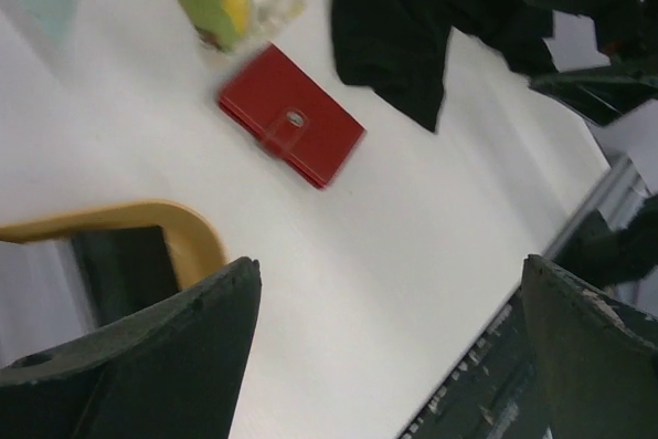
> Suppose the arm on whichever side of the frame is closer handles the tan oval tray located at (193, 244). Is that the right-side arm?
no
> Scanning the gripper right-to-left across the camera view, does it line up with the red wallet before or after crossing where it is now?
after
